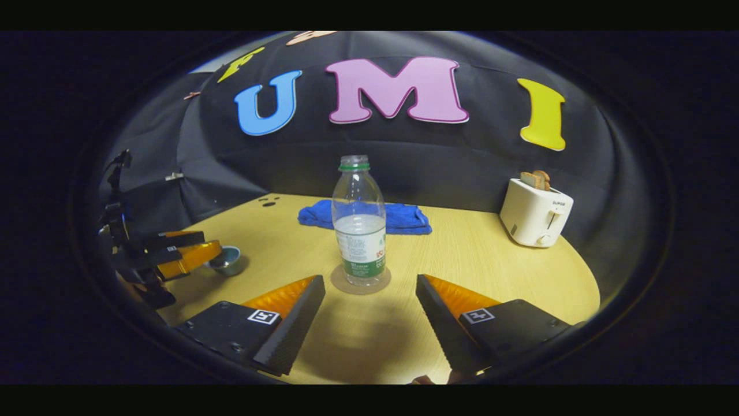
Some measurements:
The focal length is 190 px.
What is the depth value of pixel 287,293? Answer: The depth is 0.110 metres.
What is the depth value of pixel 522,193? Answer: The depth is 0.346 metres.
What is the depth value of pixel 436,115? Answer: The depth is 0.411 metres.
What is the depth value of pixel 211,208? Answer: The depth is 0.725 metres.
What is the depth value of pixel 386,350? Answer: The depth is 0.174 metres.
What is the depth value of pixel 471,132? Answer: The depth is 0.421 metres.
